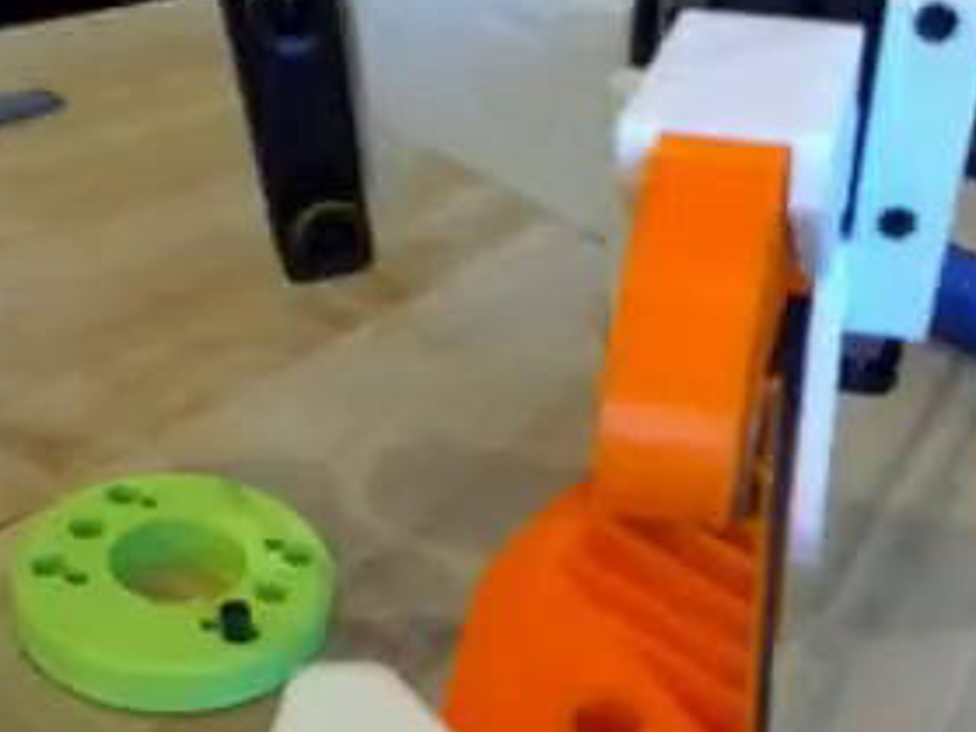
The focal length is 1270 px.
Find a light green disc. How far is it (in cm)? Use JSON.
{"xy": [169, 565], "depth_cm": 38.5}
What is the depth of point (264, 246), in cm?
57.3
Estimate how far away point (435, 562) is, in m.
0.43
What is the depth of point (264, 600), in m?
0.37
